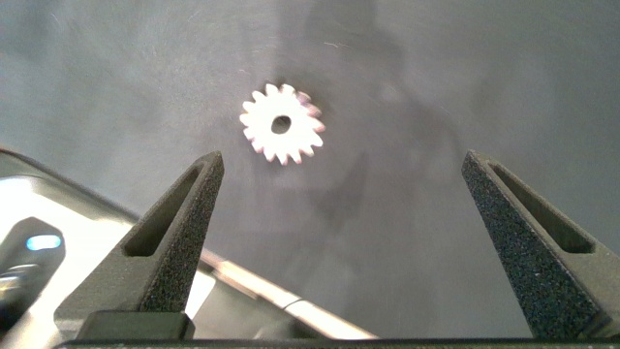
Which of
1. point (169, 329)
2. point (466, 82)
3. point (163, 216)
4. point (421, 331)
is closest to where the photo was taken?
point (169, 329)

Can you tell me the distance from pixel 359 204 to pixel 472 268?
0.407 feet

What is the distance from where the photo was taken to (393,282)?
29.8cm

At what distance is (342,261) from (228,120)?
16.0cm

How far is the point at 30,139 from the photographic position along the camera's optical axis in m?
0.249

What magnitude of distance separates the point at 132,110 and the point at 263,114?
11.0cm

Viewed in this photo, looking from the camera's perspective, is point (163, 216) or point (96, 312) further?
point (163, 216)

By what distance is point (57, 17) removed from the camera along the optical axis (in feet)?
0.671

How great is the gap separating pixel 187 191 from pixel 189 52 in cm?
14.6

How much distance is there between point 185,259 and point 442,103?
19.1 centimetres

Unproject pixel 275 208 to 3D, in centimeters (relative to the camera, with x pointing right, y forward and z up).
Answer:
(-3.3, 26.6, -2.9)

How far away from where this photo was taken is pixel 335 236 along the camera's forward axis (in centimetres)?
27.6

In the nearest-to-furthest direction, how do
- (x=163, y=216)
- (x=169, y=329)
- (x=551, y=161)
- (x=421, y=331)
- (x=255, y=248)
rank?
(x=169, y=329), (x=163, y=216), (x=551, y=161), (x=255, y=248), (x=421, y=331)

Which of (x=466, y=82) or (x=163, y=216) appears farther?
(x=466, y=82)

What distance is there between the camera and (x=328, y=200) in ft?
0.848

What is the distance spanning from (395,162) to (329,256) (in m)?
0.109

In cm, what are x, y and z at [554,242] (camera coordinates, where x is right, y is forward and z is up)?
(6.1, 7.9, -1.7)

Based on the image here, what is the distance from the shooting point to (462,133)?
0.732 ft

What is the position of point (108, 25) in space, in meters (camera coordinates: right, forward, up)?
(-0.136, 0.205, 0.098)

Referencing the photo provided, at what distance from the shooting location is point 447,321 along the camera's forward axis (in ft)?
1.045

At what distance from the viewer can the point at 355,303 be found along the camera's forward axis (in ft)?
1.035

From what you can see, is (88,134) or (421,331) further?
(421,331)

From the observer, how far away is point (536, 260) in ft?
0.270
